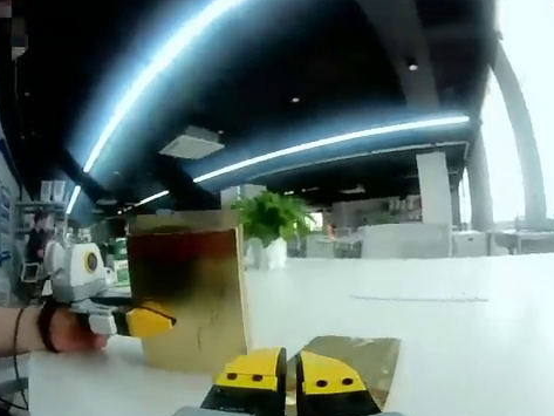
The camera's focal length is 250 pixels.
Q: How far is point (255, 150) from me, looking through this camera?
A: Approx. 4635 mm
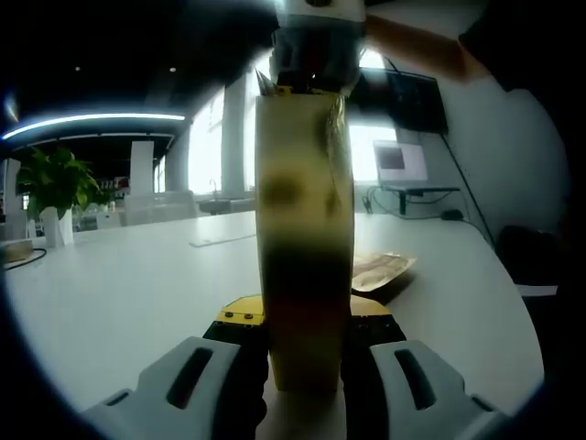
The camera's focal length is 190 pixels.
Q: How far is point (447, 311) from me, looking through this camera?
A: Approx. 133 mm
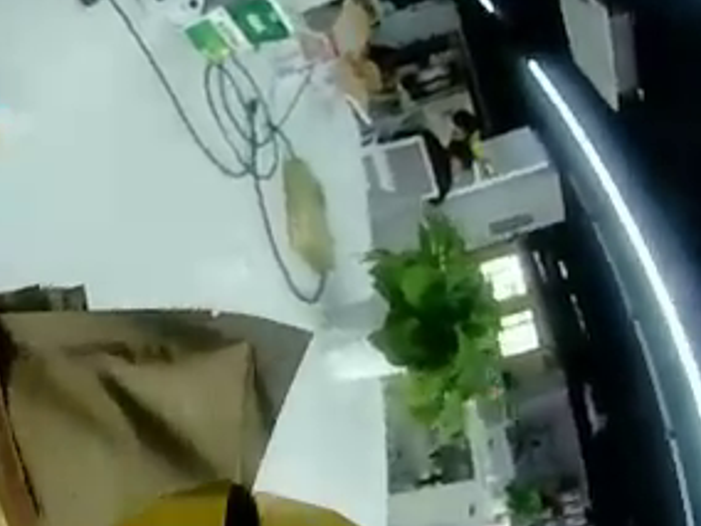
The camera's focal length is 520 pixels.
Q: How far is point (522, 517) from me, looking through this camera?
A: Approx. 3359 mm
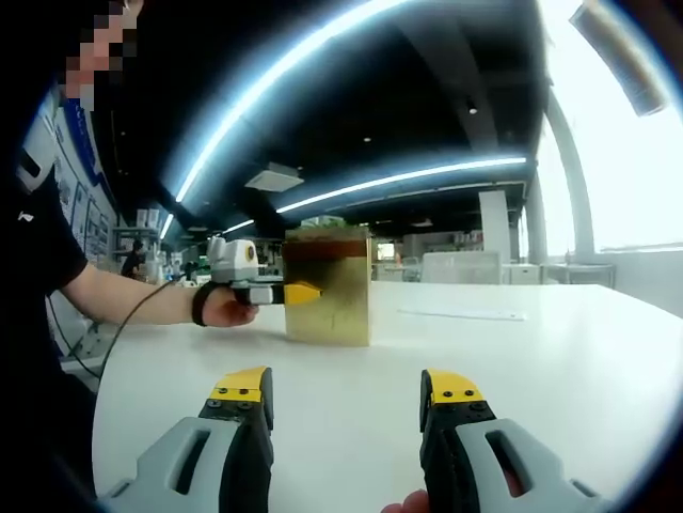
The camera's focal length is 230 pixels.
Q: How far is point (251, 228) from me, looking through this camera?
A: Approx. 5468 mm
